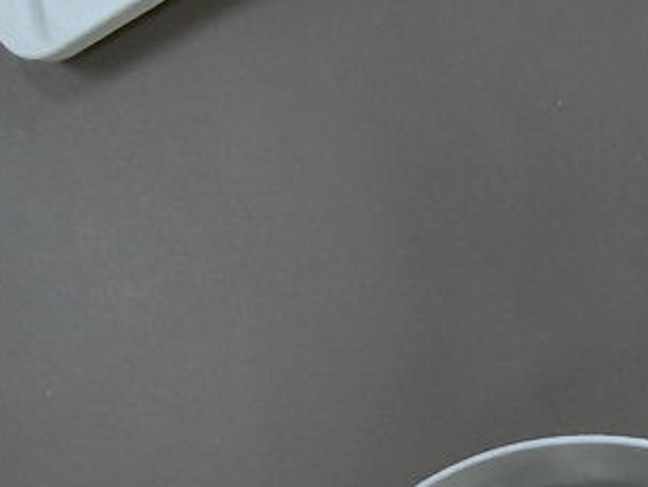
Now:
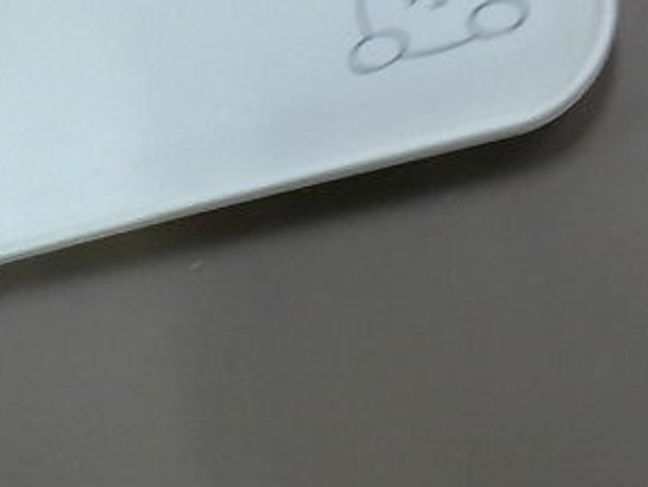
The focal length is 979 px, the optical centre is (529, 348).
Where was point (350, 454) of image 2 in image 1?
[532, 100]
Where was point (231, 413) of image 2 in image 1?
[403, 94]
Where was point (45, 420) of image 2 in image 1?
[218, 152]
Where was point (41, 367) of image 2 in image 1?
[209, 102]
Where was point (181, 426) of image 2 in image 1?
[352, 121]
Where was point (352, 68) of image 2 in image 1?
out of view
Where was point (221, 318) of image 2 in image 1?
[381, 2]
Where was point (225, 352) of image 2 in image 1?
[389, 35]
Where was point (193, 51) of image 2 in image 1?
out of view
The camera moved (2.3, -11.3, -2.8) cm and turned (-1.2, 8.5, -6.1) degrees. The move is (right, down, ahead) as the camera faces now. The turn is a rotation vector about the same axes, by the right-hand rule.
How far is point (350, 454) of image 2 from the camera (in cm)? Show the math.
In image 1: (532, 100)
Lens distortion: small
Without the rotation = (532, 100) rotated by (1.2, -8.5, 6.1) degrees = (414, 70)
Disparity in y = 70 − 454 = -384 px
Pixels from centre = 70 − 348 = -278 px
Depth = (focal length × move down − pixels from centre × move ahead) ÷ disparity = (979 × (-11.3) − (-278) × (-2.8)) ÷ (-384) = (-11062.7 − 778.4) ÷ (-384) = -11841.1 ÷ (-384) = 30.8 cm
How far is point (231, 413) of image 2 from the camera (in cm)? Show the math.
In image 1: (403, 94)
Lens distortion: small
Without the rotation = (403, 94) rotated by (1.2, -8.5, 6.1) degrees = (281, 44)
Disparity in y = 44 − 413 = -369 px
Pixels from centre = 44 − 348 = -304 px
Depth = (focal length × move down − pixels from centre × move ahead) ÷ disparity = (979 × (-11.3) − (-304) × (-2.8)) ÷ (-369) = (-11062.7 − 851.2) ÷ (-369) = -11913.9 ÷ (-369) = 32.3 cm
